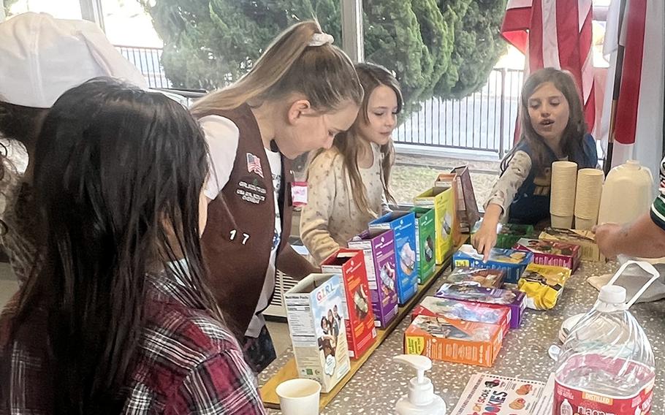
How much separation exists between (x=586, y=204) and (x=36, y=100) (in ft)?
4.50

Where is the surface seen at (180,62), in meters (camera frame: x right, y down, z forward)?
(-0.83, -0.79, 3.68)

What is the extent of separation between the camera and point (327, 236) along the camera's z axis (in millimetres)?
1920

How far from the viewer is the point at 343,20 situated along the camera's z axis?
3154mm

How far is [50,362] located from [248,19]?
2.92m

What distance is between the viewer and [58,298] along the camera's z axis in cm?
73

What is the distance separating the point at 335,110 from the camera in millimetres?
1606

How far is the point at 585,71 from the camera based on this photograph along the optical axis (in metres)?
2.49

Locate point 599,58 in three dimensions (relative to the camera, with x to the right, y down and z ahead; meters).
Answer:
(1.01, -0.56, 2.55)

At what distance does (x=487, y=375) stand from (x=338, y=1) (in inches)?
93.8

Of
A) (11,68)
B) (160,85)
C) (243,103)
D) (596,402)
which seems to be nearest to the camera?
(596,402)

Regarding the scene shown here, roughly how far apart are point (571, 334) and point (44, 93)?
3.16ft

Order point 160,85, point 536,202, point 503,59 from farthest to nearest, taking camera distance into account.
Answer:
1. point 160,85
2. point 503,59
3. point 536,202

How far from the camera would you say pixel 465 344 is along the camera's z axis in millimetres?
1198

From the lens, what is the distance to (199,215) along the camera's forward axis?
84cm

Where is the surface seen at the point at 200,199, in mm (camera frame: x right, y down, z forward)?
(-165, -11, 848)

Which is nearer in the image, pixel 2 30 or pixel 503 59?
pixel 2 30

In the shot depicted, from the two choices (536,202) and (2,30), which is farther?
(536,202)

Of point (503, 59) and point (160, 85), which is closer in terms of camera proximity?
point (503, 59)

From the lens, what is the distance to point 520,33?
8.48 ft

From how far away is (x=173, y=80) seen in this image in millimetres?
3744

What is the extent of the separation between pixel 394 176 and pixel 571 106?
145 cm
